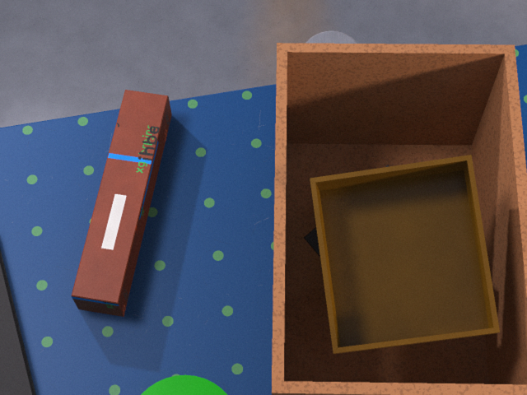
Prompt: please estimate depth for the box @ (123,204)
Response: about 97.2 cm

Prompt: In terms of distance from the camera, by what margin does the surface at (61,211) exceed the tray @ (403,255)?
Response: about 16.8 cm

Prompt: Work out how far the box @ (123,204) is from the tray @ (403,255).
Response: about 27.7 cm

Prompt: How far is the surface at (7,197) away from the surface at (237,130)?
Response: about 23.3 cm

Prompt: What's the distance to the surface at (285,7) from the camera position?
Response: about 202.7 cm

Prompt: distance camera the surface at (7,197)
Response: about 102.0 cm

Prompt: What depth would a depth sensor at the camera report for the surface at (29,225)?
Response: about 100.7 cm

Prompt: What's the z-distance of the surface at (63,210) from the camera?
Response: about 101.4 cm

